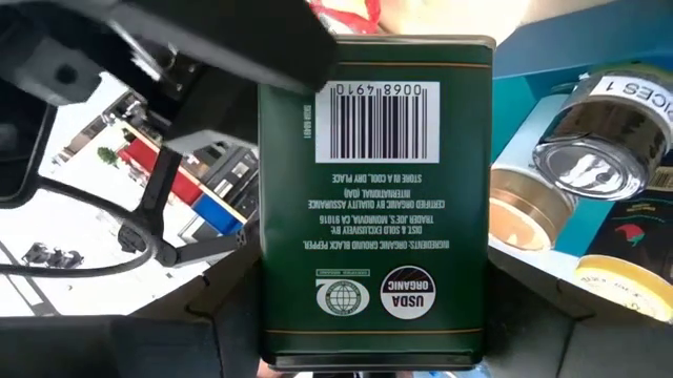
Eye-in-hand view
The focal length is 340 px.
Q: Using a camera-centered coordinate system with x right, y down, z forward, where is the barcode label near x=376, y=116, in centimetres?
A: 0.9, -1.7, 7.9
